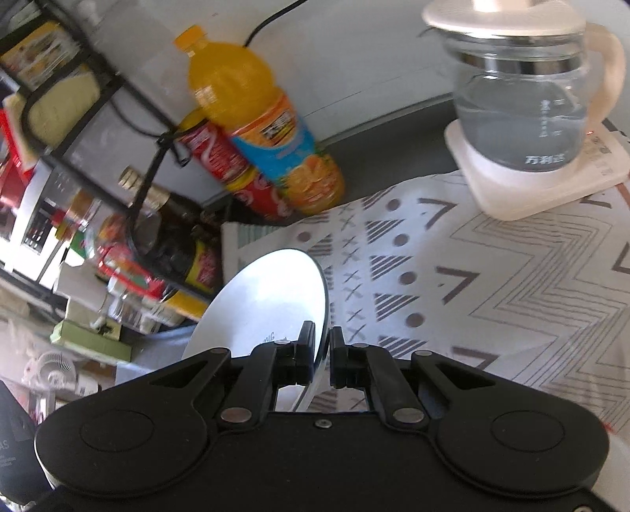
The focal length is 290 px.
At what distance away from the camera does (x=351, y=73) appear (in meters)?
0.303

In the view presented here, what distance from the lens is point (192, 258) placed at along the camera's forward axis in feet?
1.054

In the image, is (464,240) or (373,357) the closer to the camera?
(373,357)

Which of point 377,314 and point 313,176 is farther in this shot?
point 313,176

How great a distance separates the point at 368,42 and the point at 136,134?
33.1 cm

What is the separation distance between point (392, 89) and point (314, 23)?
13.3cm

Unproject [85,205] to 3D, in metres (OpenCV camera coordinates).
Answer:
(-0.252, -0.059, 0.232)

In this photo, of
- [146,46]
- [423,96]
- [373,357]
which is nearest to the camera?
[373,357]

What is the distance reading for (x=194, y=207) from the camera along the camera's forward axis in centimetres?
37.4

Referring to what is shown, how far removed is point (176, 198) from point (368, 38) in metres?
0.315

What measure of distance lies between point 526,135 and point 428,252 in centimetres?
15.4

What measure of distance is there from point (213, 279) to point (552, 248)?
0.375 m

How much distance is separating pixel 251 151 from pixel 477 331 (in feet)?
0.943

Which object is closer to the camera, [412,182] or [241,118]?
[241,118]

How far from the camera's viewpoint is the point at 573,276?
7.81 inches

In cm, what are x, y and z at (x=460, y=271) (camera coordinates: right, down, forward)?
(13.3, 1.1, 26.3)

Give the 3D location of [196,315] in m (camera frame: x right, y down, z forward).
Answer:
(-0.162, 0.070, 0.349)

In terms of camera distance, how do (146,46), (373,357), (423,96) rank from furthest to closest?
(423,96)
(146,46)
(373,357)

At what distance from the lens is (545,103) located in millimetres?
149

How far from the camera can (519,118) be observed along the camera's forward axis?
0.574 ft

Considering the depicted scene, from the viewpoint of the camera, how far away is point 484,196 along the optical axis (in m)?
0.261

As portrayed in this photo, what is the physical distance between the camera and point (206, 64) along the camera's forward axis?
21.5cm

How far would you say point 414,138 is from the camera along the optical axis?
35.3 centimetres
